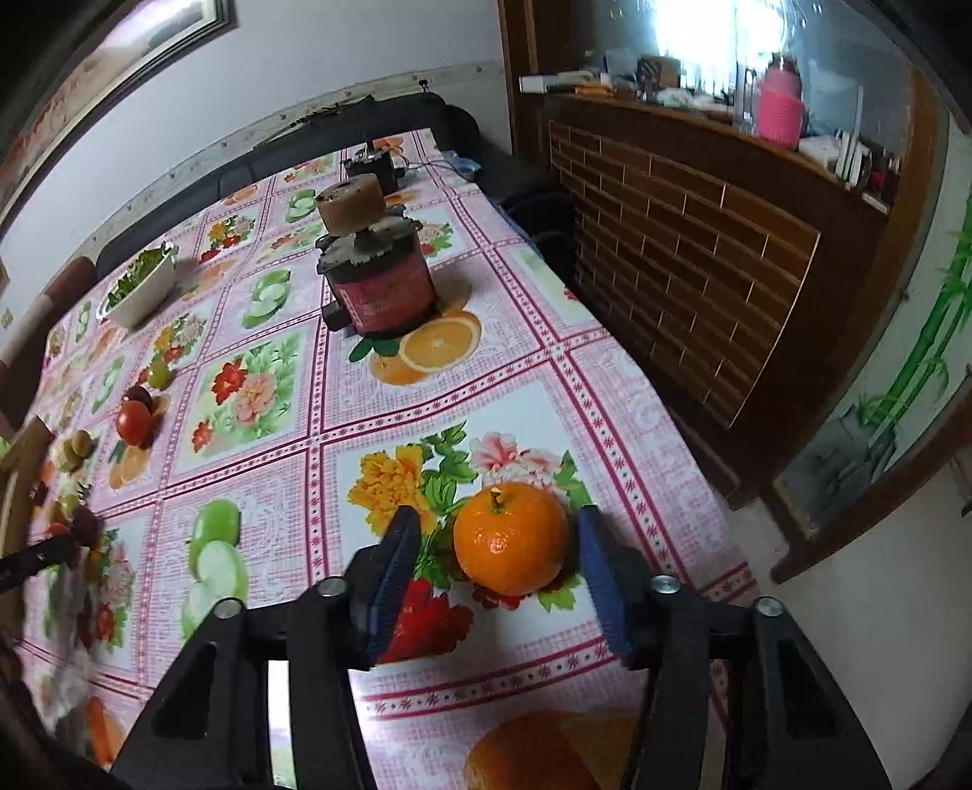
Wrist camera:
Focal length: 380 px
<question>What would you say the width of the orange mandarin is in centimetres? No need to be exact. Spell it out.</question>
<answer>Four centimetres.</answer>
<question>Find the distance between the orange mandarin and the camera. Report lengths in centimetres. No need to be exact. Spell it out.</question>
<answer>Ten centimetres.</answer>
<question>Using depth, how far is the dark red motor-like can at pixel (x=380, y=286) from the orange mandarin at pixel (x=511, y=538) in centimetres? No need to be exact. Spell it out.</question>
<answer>Fifteen centimetres.</answer>
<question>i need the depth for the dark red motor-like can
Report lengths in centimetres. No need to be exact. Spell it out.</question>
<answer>Eighteen centimetres.</answer>
